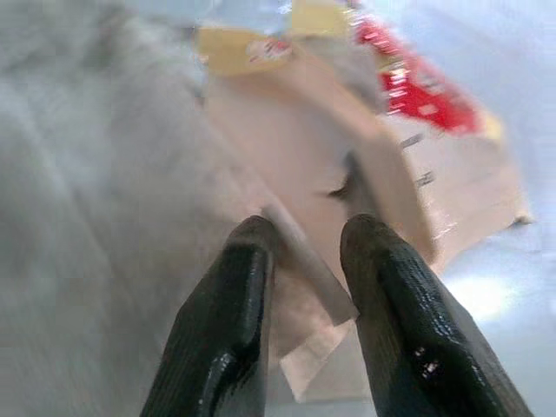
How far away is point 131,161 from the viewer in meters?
0.11

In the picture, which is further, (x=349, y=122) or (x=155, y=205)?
(x=349, y=122)

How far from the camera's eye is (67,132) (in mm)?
102

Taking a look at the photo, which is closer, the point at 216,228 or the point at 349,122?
the point at 216,228

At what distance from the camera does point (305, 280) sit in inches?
3.72

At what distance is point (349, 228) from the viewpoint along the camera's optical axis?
9.1 centimetres

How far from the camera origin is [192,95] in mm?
127

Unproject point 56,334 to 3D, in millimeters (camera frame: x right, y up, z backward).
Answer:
(-49, -29, -79)

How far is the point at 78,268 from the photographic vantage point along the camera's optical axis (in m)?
0.09

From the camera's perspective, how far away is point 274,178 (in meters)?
0.12

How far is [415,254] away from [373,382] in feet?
0.09

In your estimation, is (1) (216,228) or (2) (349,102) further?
(2) (349,102)

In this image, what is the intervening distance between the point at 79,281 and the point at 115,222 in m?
0.02

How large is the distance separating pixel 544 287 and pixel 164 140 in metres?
0.18

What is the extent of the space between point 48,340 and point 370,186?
0.10m

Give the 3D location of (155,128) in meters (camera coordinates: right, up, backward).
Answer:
(-0.040, 0.025, -0.116)

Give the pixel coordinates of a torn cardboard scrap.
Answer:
[303, 173]

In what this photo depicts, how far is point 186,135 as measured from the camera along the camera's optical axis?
0.12 m
